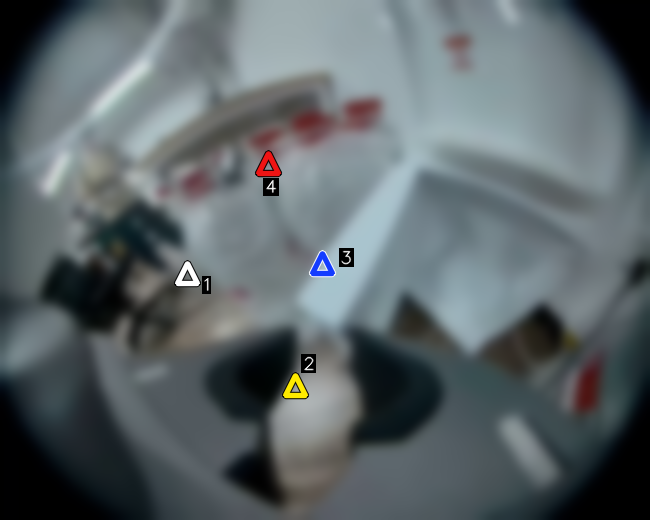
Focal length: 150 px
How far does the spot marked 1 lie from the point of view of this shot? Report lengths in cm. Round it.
102 centimetres
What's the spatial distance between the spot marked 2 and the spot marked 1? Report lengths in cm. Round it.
128 centimetres
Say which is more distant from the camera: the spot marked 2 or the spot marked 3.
the spot marked 2
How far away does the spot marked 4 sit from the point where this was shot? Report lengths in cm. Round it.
27 centimetres
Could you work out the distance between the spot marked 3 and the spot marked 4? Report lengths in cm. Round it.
27 centimetres
